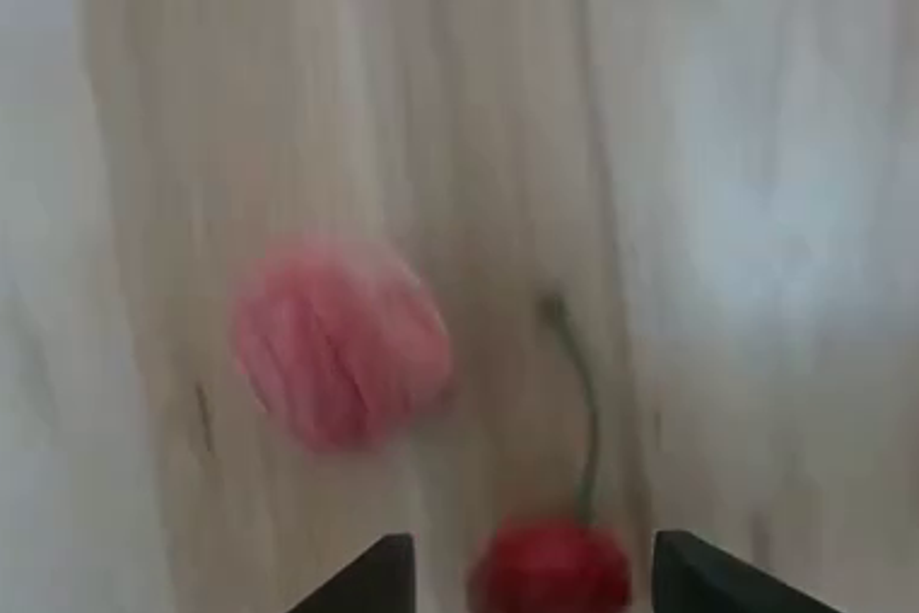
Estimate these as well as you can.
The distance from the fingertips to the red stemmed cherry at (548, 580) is 0.004 metres.
